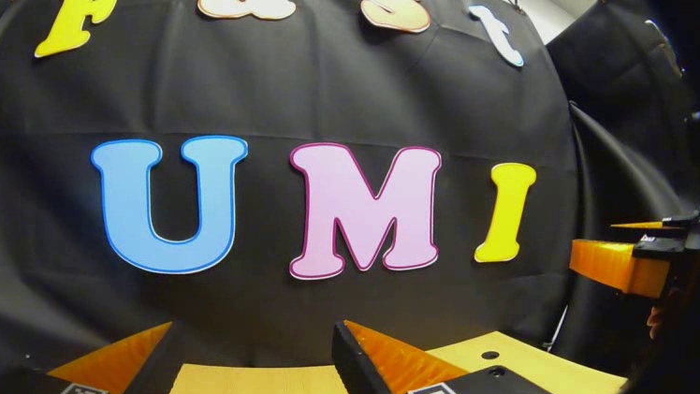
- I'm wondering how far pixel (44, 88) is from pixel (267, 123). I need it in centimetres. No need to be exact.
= 58
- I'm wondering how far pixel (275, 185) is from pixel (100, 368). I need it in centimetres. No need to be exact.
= 53
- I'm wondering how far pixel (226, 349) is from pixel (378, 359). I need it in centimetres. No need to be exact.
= 68
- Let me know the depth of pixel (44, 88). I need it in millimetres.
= 381
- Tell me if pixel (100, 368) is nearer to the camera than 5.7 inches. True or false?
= True
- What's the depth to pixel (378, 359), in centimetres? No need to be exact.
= 11
